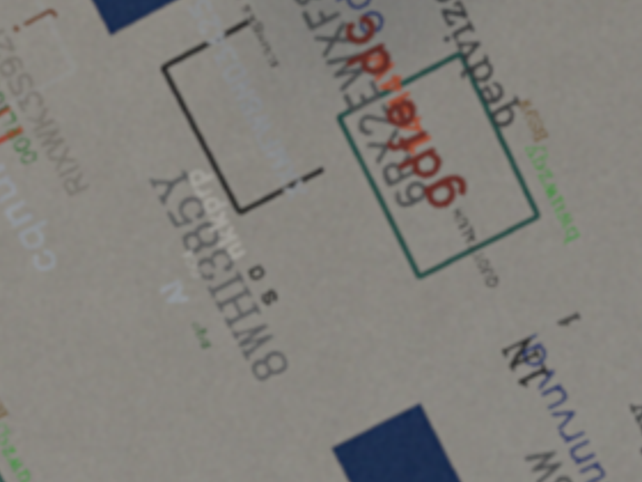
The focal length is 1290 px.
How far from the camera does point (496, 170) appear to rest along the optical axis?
4.97 inches

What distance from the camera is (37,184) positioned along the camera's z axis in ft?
0.40

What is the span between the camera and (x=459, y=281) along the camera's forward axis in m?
0.13

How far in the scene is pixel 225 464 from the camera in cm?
12.9

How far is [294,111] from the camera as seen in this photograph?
12.2 cm
